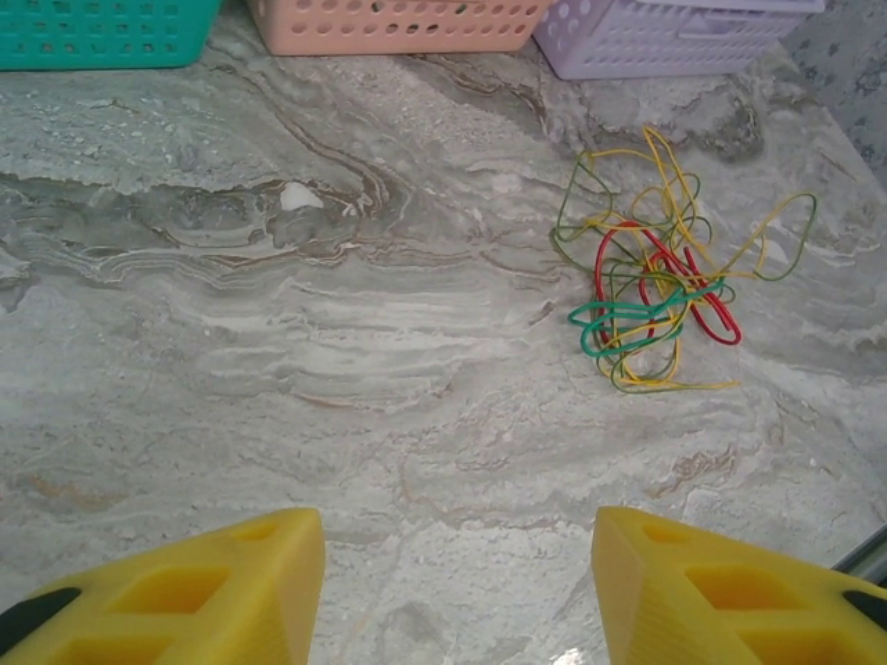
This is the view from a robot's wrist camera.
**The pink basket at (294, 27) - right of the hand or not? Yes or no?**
no

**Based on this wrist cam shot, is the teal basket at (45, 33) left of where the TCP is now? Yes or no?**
yes

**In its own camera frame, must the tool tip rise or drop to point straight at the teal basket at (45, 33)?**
up

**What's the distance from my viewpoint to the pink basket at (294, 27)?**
roughly 30 centimeters

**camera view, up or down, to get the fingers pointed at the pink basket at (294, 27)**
up

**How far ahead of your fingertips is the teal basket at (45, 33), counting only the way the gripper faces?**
roughly 20 centimeters

